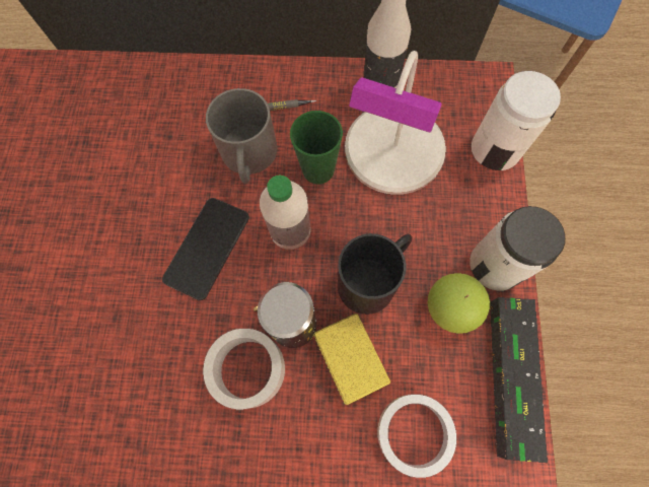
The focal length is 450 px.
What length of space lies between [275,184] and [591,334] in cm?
134.6

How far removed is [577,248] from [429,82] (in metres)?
1.08

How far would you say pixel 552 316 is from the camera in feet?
4.87

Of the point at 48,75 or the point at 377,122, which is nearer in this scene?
the point at 377,122

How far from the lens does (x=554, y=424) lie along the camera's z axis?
137.9 cm

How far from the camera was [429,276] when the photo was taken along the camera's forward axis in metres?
0.66

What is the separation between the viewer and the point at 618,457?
1.35m

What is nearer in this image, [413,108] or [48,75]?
[413,108]

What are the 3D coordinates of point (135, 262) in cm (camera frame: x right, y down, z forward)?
(-28.2, 2.8, 67.8)

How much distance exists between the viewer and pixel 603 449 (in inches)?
53.33

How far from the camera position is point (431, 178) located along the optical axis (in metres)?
0.70

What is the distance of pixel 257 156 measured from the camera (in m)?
0.68

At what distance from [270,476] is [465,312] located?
12.83 inches

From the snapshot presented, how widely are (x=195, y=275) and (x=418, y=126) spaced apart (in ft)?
1.25

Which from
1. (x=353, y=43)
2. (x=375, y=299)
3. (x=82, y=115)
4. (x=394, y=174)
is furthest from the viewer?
(x=353, y=43)

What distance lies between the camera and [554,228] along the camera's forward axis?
0.54 meters

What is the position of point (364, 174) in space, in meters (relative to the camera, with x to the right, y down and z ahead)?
(0.062, -0.107, 0.699)
